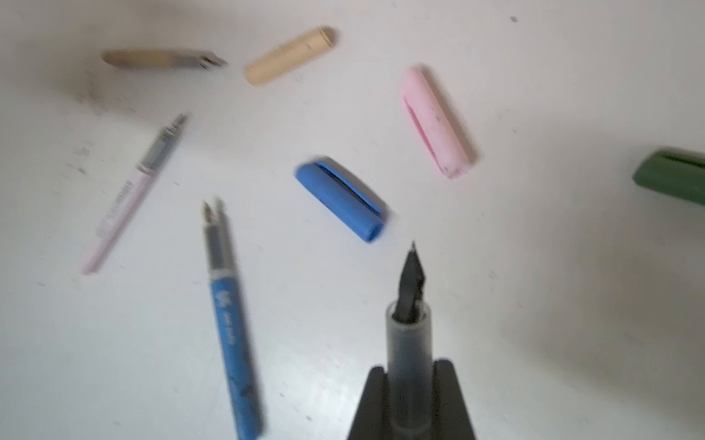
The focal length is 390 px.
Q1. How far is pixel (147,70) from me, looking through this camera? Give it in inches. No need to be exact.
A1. approx. 12 inches

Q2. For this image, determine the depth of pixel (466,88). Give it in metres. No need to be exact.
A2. approx. 0.18 metres

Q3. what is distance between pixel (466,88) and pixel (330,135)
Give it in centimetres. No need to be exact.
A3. approx. 8 centimetres

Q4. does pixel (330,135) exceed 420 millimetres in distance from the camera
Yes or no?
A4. no

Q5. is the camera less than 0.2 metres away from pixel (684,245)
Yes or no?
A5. yes

